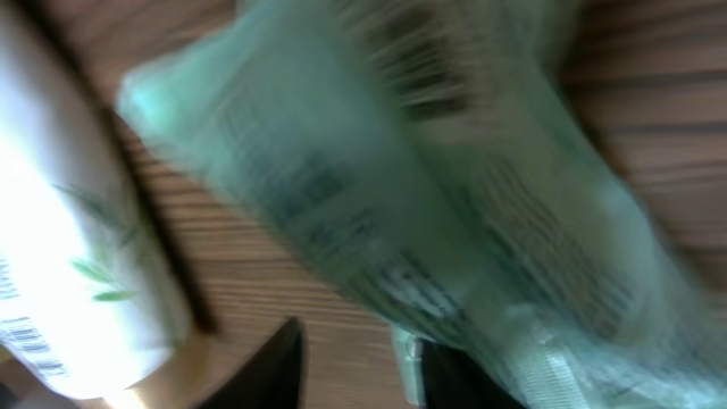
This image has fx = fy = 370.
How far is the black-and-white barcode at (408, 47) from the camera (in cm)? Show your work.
Physical size ≈ 1.7 cm
Edges: (377, 70), (442, 23)
Size in the image = sqrt((442 - 377)^2 + (70 - 23)^2) = 80 px
Depth = focal length * physical size / size in the image = 370 * 1.7 / 80 = 7.9 cm
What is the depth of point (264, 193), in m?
0.11
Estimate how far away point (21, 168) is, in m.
0.10
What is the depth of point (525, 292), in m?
0.10
